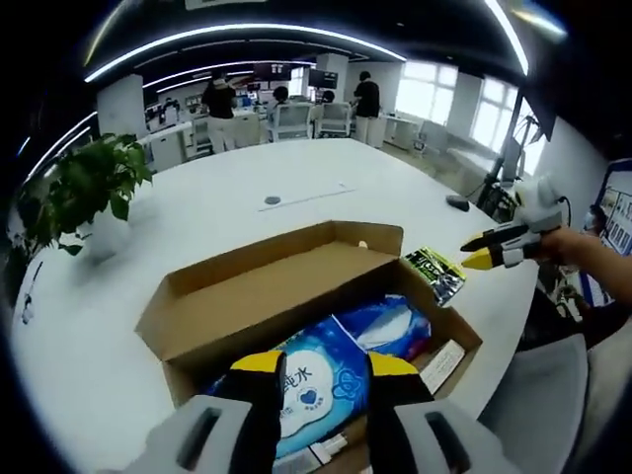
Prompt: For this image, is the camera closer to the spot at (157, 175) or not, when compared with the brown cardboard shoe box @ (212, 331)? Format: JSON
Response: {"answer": false}

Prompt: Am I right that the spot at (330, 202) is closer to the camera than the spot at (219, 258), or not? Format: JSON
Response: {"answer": false}

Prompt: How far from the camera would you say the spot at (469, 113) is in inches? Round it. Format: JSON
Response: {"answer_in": 103}

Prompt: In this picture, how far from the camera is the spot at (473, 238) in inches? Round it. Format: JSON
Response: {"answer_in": 11}

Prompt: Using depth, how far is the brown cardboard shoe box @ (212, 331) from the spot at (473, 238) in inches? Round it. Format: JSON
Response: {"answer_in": 15}

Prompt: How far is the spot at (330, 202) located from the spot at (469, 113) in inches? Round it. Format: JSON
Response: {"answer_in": 177}

